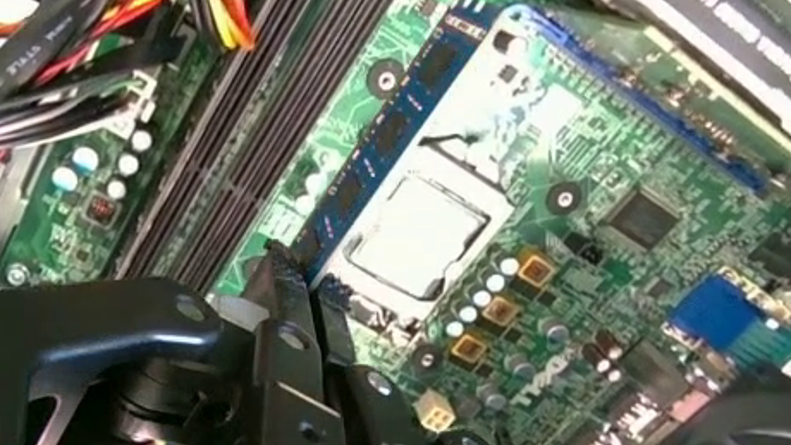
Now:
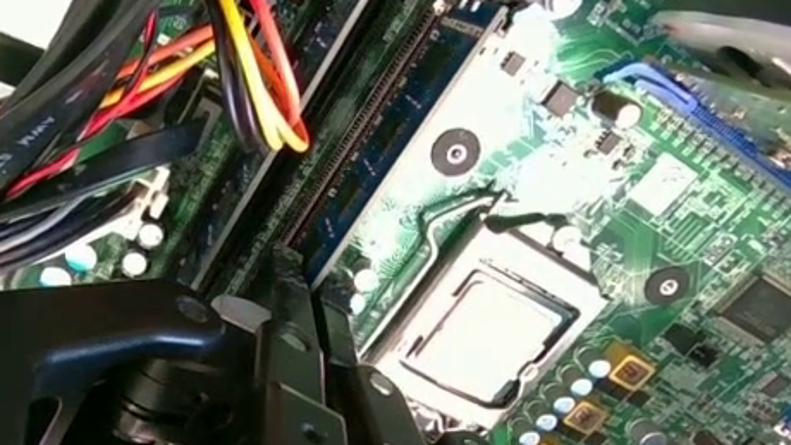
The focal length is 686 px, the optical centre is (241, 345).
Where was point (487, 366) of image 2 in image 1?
[417, 262]
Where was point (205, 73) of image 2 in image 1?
[185, 8]
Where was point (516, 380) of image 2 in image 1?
[442, 278]
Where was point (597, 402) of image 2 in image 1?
[511, 299]
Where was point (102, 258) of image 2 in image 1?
[102, 164]
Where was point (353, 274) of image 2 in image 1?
[305, 178]
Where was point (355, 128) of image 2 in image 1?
[303, 57]
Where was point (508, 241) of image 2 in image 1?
[431, 155]
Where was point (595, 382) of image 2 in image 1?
[508, 280]
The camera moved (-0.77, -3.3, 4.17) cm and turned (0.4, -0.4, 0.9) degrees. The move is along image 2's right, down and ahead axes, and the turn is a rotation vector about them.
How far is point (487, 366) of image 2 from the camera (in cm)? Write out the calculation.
In image 1: (417, 262)
Lens distortion: small
Without the rotation = (417, 262) rotated by (-0.4, 0.4, -0.9) degrees = (421, 264)
Disparity in y = 264 - 366 = -102 px
Pixels from centre = 264 - 345 = -81 px
Depth = (focal length × move down - pixels from centre × move ahead) / disparity = (686 × (-3.3) - (-81) × 4.17) / (-102) = (-2263.8 - (-337.77)) / (-102) = -1926.03 / (-102) = 18.9 cm
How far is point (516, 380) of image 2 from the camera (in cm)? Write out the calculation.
In image 1: (442, 278)
Lens distortion: small
Without the rotation = (442, 278) rotated by (-0.4, 0.4, -0.9) degrees = (446, 280)
Disparity in y = 280 - 380 = -100 px
Pixels from centre = 280 - 345 = -65 px
Depth = (focal length × move down - pixels from centre × move ahead) / disparity = (686 × (-3.3) - (-65) × 4.17) / (-100) = (-2263.8 - (-271.05)) / (-100) = -1992.75 / (-100) = 19.9 cm
